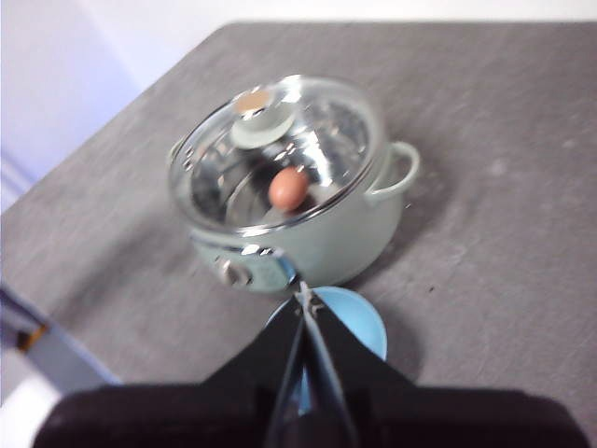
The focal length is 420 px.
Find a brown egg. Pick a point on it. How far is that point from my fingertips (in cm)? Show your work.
Where the fingertips would meet: pixel (305, 303), depth ≈ 13.4 cm
Brown egg: pixel (289, 186), depth ≈ 47.4 cm
Ahead = object depth - fingertip depth = 47.4 - 13.4 = 34.0 cm
Right of the fingertips ≈ -1.9 cm
Down from the fingertips ≈ -6.7 cm
Distance = √(ahead² + right² + down²) = √(34.0² + (-1.9)² + (-6.7)²) = 34.7 cm
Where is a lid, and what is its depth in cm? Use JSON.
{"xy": [313, 125], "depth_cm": 50.7}
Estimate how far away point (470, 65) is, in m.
0.66
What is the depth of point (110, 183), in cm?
74.3
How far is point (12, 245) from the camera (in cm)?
70.5
